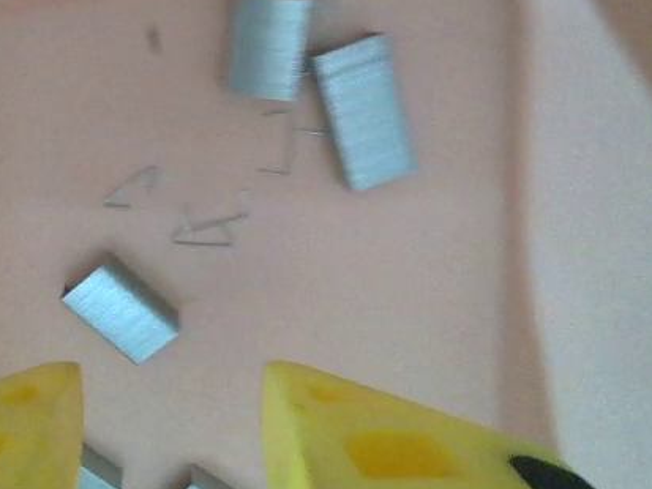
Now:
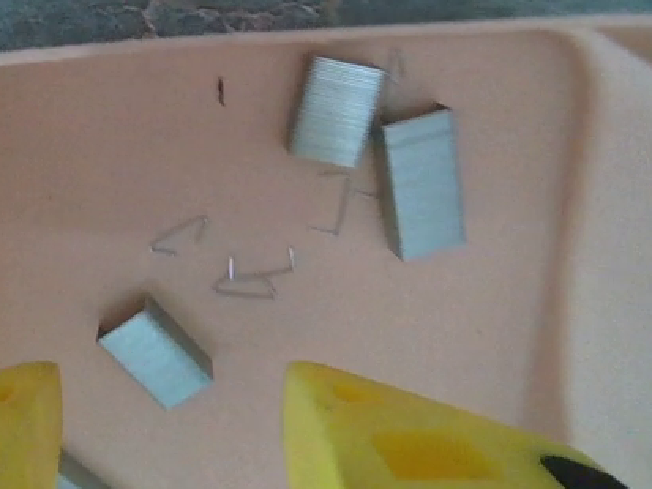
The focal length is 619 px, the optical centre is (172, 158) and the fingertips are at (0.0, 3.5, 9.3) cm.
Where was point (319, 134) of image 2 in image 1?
[256, 72]
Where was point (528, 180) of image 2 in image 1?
[471, 101]
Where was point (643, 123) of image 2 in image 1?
[577, 37]
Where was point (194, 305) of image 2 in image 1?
[155, 258]
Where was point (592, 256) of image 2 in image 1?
[545, 176]
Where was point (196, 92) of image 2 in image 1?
[130, 42]
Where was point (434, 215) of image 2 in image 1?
[380, 144]
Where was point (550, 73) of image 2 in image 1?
out of view
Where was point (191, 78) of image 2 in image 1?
[123, 28]
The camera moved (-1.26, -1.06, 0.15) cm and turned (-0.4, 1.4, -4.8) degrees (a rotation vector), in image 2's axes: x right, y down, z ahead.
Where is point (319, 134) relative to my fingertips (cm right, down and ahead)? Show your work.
Match in image 1: (256, 72)
Lens distortion: small
With the camera's turn undone = (256, 72) rotated by (0.4, -1.4, 4.8) degrees = (248, 75)
Shift in x = 248 - 319 = -71 px
Pixels from centre = 248 - 172 = 76 px
Depth = (focal length * move right - pixels from centre * move ahead) / shift = (619 * (-1.26) - 76 * 0.15) / (-71) = (-779.94 - 11.4) / (-71) = -791.34 / (-71) = 11.1 cm
Right of the camera = (x - centre x) * depth / focal length = (319 - 172) * 11.1 / 619 = 2.6 cm
Down from the camera = (y - centre y) * depth / focal length = (134 - 158) * 11.1 / 619 = -0.4 cm
From the fingertips = (right, down, depth) - fingertips = (2.6, -0.4, 11.1) - (0.0, 3.5, 9.3) = (2.6, -3.9, 1.8) cm
Is that point where the fingertips would close? no
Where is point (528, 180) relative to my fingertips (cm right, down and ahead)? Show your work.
Match in image 1: (471, 101)
Lens distortion: small
With the camera's turn undone = (471, 101) rotated by (0.4, -1.4, 4.8) degrees = (457, 122)
Shift in x = 457 - 528 = -71 px
Pixels from centre = 457 - 172 = 285 px
Depth = (focal length * move right - pixels from centre * move ahead) / shift = (619 * (-1.26) - 285 * 0.15) / (-71) = (-779.94 - 42.75) / (-71) = -822.69 / (-71) = 11.6 cm
Right of the camera = (x - centre x) * depth / focal length = (528 - 172) * 11.6 / 619 = 6.7 cm
Down from the camera = (y - centre y) * depth / focal length = (180 - 158) * 11.6 / 619 = 0.4 cm
From the fingertips = (right, down, depth) - fingertips = (6.7, 0.4, 11.6) - (0.0, 3.5, 9.3) = (6.7, -3.1, 2.3) cm
Is that point where the fingertips would close? no
